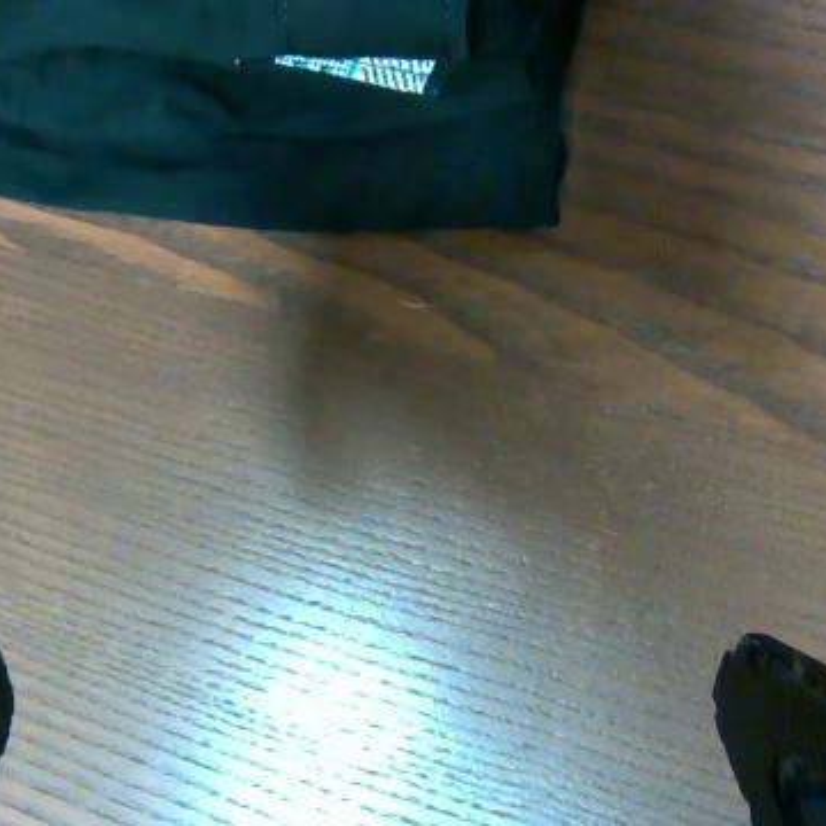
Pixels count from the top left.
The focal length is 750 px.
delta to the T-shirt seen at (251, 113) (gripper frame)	left: 1.1 inches, up: 2.3 inches and forward: 5.1 inches
